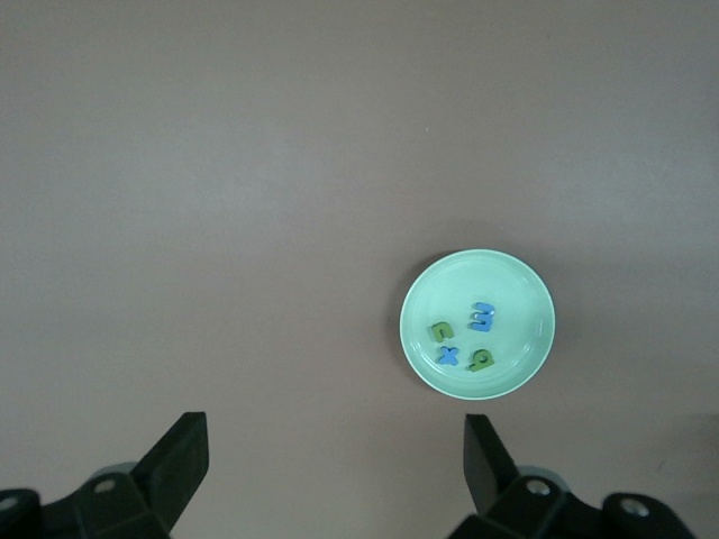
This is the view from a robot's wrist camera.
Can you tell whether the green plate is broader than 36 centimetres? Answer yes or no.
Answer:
No.
